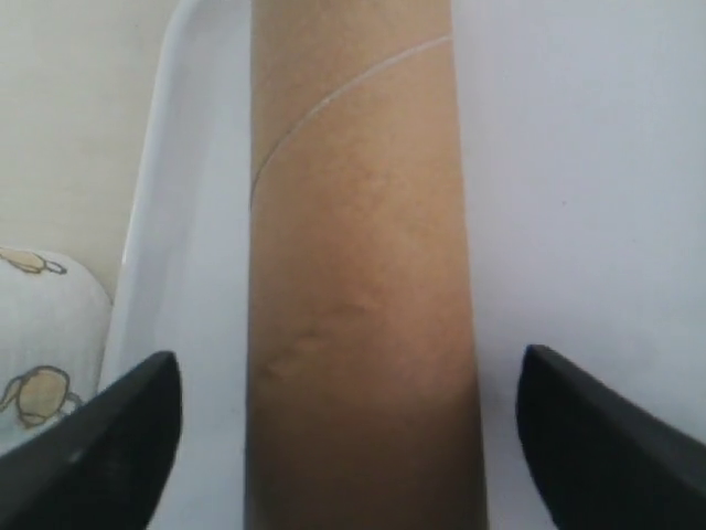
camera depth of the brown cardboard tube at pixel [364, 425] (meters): 0.093
